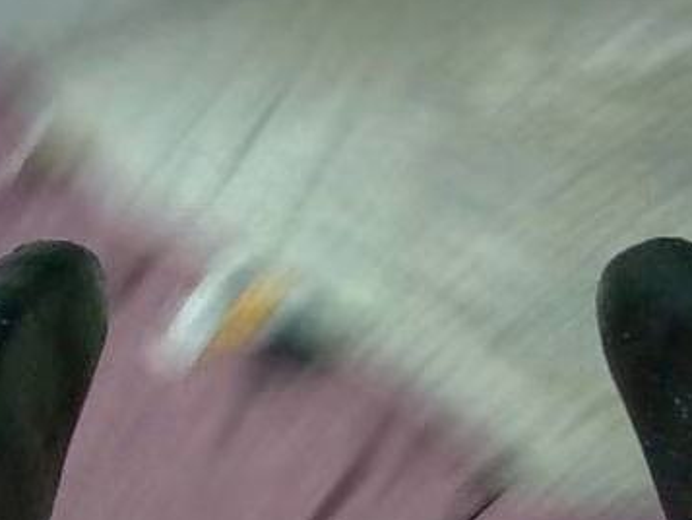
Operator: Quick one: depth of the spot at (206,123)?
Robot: 83.1 centimeters
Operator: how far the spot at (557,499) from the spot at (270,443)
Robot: 11.7 centimeters
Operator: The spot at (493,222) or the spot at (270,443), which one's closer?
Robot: the spot at (270,443)
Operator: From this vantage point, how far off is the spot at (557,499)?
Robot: 30.4 centimeters
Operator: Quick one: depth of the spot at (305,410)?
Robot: 35.2 centimeters
